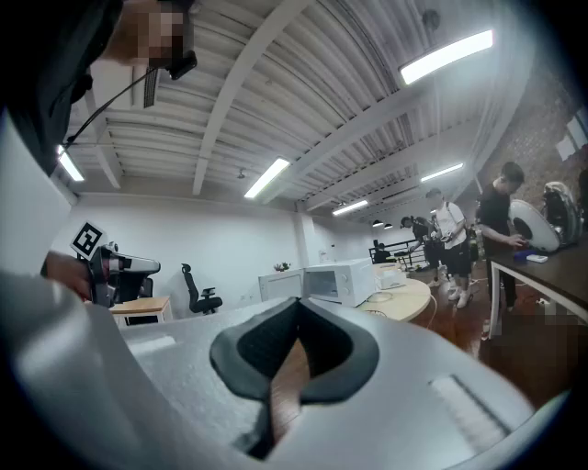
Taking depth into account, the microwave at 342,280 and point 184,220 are 3.0 m apart.
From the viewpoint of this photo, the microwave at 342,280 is 0.7 m away.
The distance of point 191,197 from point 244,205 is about 1.2 m.
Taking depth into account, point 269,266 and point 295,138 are 2.8 m apart.
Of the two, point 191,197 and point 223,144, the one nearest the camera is point 223,144.
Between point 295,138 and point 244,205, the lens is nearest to point 295,138.
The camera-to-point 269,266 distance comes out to 3.4 m.
